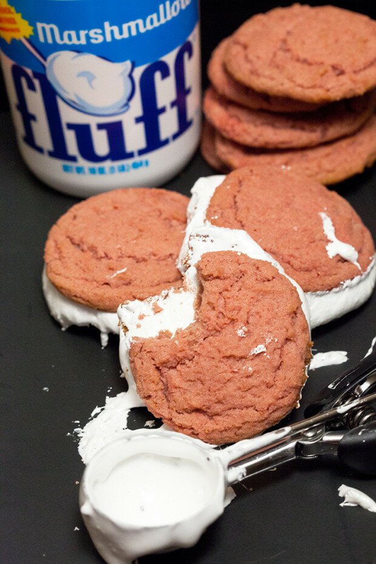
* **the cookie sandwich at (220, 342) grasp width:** 3 inches.
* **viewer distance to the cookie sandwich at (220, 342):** 14 inches.
